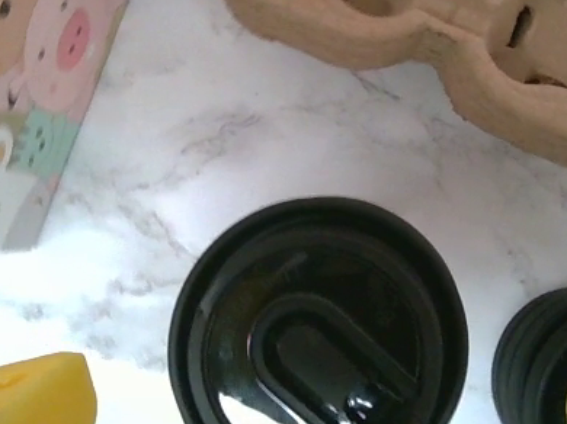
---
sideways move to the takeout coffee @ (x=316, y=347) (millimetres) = left: 4
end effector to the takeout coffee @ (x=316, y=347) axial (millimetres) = 51
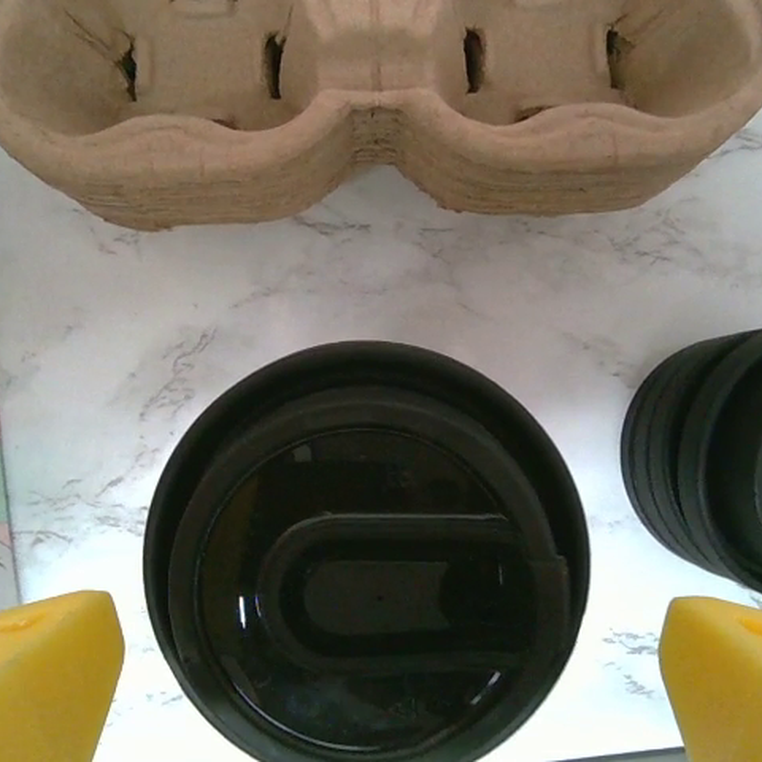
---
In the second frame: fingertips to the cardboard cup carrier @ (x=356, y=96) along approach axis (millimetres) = 106
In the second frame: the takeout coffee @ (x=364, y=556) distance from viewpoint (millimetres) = 115
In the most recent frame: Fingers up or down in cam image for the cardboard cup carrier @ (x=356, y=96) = up
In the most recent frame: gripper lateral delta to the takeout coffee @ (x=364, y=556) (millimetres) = left: 5
